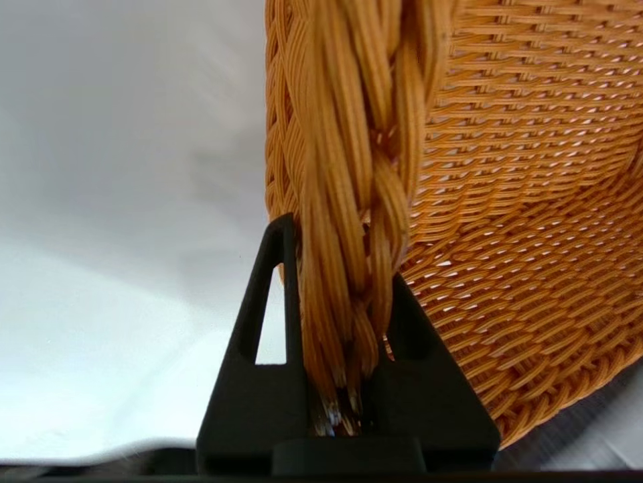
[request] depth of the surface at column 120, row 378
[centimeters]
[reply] 25.1
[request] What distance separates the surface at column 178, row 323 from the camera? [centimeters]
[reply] 25.1
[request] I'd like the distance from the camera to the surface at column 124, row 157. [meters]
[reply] 0.181
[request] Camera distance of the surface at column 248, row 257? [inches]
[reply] 9.9
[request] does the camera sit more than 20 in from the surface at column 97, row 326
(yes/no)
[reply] no
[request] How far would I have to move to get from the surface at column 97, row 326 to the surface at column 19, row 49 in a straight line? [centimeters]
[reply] 13.8
